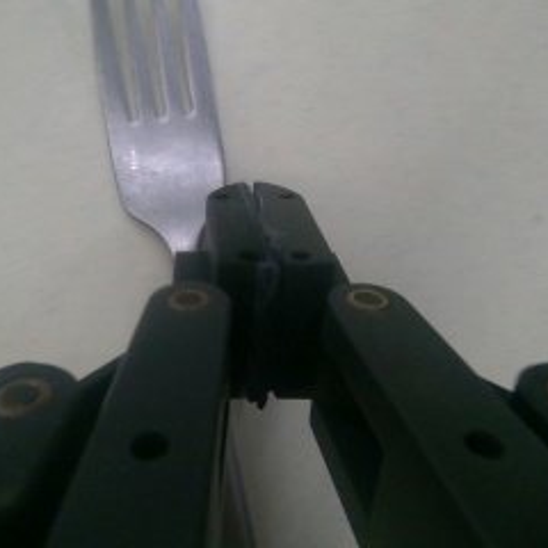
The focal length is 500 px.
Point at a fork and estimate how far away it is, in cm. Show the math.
Location: (160, 126)
Edges: (105, 131), (216, 113)
Size in pixels = √((216 − 105)² + (131 − 113)²) = 112 px
Physical size ≈ 2.4 cm
Depth = focal length × physical size / size in pixels = 500 × 2.4 / 112 = 10.7 cm
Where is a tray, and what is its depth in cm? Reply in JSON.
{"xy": [473, 138], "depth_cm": 11.3}
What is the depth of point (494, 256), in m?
0.115
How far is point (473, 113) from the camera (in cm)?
11.3
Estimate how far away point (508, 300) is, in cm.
11.6
